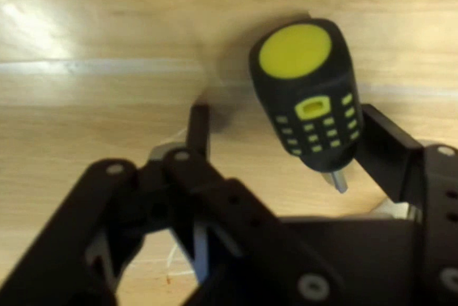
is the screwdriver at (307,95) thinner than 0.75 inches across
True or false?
false
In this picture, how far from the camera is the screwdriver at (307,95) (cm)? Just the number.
12.4
